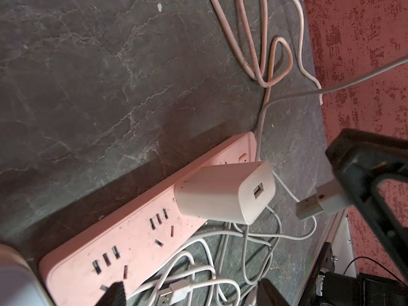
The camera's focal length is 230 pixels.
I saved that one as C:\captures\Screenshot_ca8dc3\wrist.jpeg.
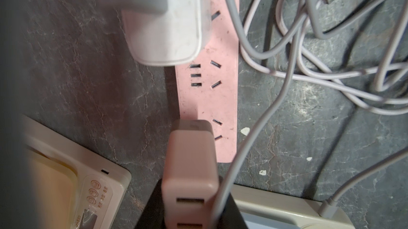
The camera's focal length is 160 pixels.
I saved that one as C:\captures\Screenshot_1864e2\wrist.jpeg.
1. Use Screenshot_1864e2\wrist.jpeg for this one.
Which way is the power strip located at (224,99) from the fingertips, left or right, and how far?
2.6 cm right, roughly.
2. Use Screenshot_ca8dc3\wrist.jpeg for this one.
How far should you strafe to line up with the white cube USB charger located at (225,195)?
It's 2.1 cm right.
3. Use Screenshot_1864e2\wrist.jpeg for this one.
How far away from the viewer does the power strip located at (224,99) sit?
Depth: 11.9 cm.
